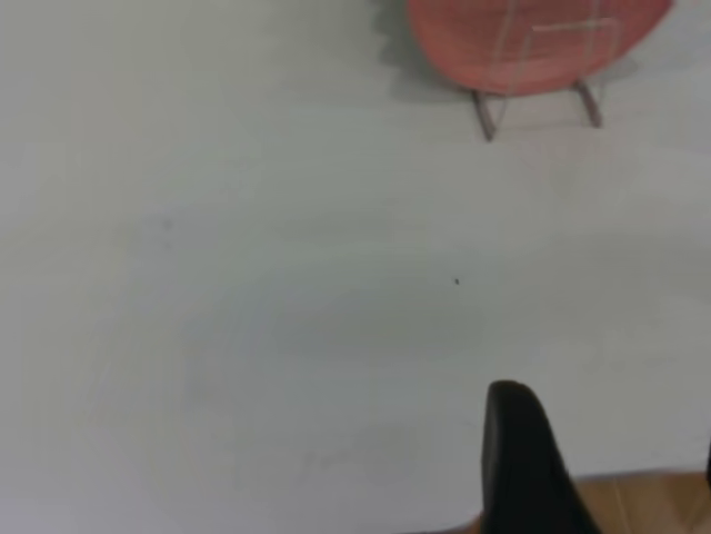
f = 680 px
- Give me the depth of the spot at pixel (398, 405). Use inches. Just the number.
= 17.5
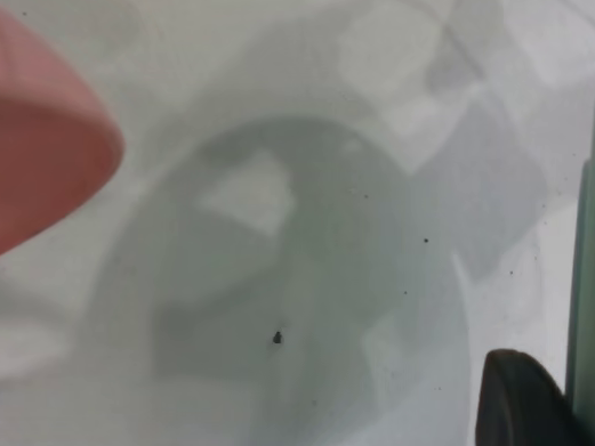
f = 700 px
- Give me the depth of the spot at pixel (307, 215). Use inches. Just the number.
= 11.3
